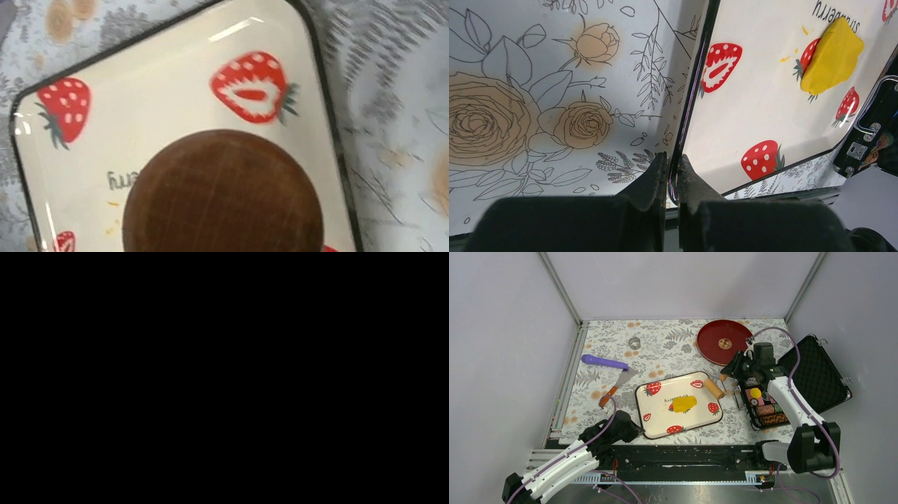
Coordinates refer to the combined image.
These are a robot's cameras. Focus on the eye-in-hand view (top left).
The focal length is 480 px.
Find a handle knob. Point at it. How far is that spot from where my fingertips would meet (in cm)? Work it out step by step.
Where the fingertips would meet: at (227, 221), depth ≈ 14.9 cm
Handle knob: at (221, 229), depth ≈ 8.0 cm
Forward = object depth − fingertip depth = 8.0 − 14.9 = -6.9 cm
Right of the fingertips ≈ -0.1 cm
Down from the fingertips ≈ -0.7 cm
Straight-line distance = √(forward² + right² + down²) = √((-6.9)² + (-0.1)² + (-0.7)²) = 6.9 cm
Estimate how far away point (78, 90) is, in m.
0.429
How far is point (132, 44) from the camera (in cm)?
37.2
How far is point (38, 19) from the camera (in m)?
0.455
